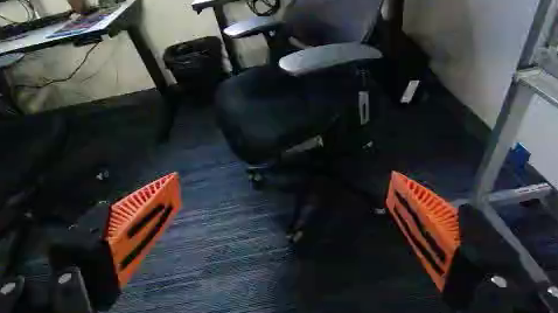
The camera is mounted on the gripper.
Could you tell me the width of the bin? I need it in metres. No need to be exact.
0.3 m or so.
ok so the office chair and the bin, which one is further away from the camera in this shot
The bin is deeper.
